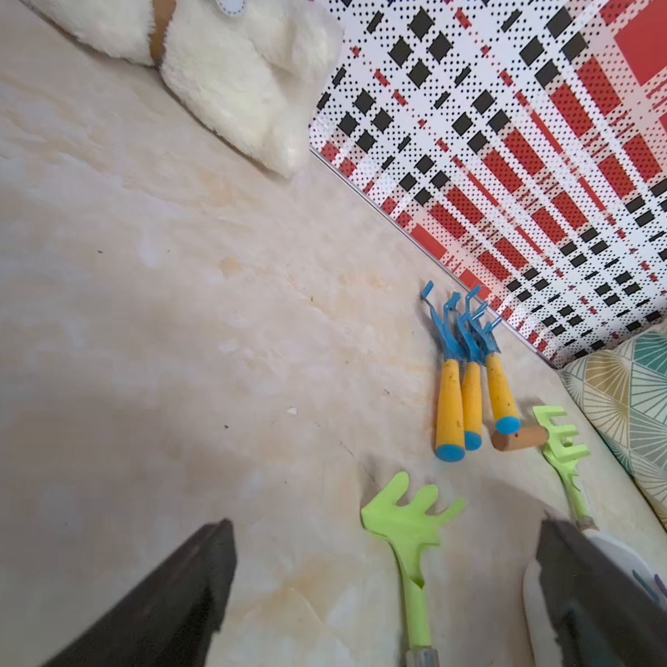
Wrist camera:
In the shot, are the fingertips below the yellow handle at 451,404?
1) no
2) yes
2
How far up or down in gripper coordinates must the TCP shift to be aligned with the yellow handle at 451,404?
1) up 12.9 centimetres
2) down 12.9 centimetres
2
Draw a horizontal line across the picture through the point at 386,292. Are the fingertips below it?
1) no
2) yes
2
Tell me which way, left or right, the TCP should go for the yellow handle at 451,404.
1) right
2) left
1
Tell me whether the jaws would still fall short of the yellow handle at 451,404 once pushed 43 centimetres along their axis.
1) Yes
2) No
2
